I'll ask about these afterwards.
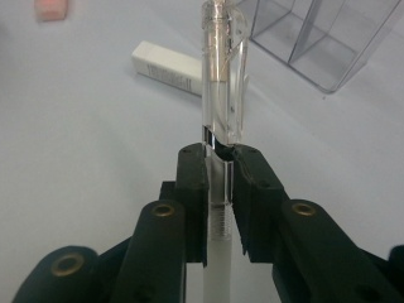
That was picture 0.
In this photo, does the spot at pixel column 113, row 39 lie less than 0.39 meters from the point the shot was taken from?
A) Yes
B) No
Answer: A)
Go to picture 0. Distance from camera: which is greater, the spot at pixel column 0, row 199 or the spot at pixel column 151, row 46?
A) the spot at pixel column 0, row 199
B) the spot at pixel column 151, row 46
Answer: B)
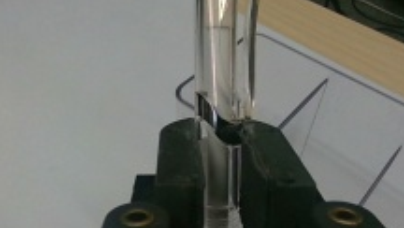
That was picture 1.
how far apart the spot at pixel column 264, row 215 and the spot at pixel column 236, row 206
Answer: 0.016 meters
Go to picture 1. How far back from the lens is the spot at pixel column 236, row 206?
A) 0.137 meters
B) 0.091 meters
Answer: B)
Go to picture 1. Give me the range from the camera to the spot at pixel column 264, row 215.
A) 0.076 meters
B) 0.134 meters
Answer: A)
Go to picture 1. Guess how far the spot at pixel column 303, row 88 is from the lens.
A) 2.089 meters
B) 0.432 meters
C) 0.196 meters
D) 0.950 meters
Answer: C)
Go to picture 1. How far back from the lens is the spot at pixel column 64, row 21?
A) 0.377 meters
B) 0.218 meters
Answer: A)
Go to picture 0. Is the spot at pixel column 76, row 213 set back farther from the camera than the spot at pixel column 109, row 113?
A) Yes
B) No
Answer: B)
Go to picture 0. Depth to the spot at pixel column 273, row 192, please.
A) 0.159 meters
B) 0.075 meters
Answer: B)
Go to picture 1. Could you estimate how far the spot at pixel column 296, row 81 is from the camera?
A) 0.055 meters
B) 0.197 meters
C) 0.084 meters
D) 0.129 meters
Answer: B)
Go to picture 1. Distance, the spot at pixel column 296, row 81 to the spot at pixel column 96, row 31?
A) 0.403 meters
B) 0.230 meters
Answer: B)
